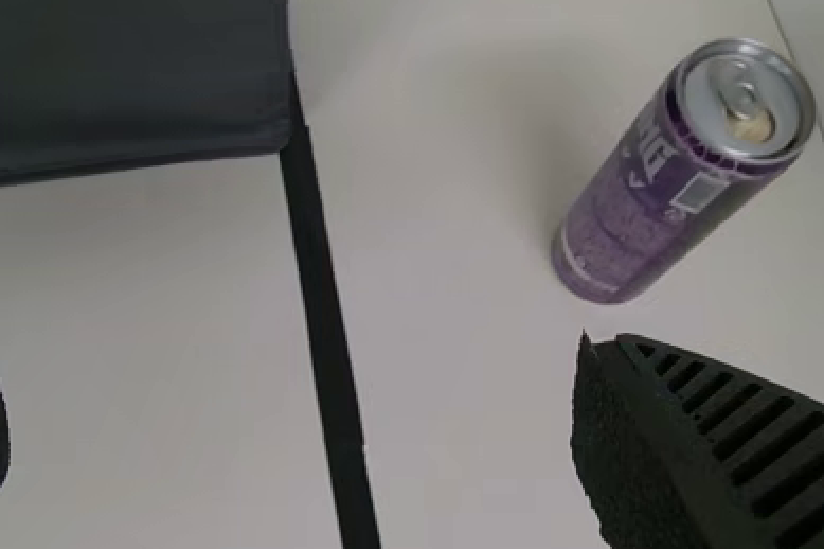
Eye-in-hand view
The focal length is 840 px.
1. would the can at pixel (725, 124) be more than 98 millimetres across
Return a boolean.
False
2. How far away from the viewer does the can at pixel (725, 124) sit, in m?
Close to 0.306 metres.
